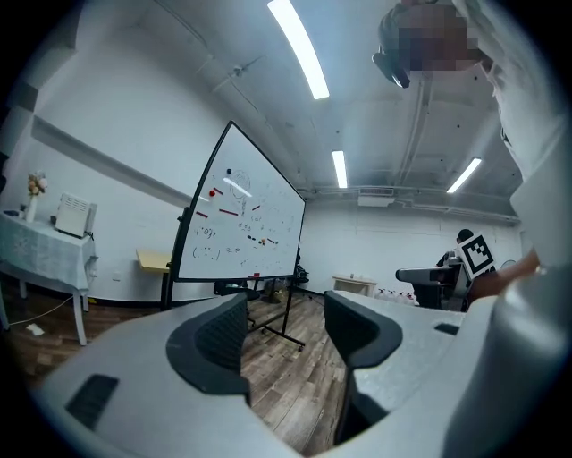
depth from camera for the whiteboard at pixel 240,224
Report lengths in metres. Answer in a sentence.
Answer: Seen from the camera, the whiteboard at pixel 240,224 lies at a depth of 0.84 meters.
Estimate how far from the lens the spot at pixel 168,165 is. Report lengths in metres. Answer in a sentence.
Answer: The estimated depth of the spot at pixel 168,165 from the camera is 1.23 meters.
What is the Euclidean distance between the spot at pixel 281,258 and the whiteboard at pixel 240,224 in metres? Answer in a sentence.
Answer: The straight-line distance between the spot at pixel 281,258 and the whiteboard at pixel 240,224 is 0.63 meters.
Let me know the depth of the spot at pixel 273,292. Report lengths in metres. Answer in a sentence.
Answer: The spot at pixel 273,292 has a depth from the camera of 3.00 meters.
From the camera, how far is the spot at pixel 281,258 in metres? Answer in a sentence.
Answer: The picture puts the spot at pixel 281,258 at a depth of 1.32 meters.
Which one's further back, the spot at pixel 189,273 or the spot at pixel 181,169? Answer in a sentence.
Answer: In this photo, of the spot at pixel 189,273 and the spot at pixel 181,169, the more distant one is the spot at pixel 181,169.
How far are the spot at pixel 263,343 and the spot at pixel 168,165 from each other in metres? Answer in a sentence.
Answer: From the spot at pixel 263,343 to the spot at pixel 168,165 it is 2.43 meters.
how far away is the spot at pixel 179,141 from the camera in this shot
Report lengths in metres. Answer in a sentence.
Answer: The camera's distance to the spot at pixel 179,141 comes out to 1.27 meters.
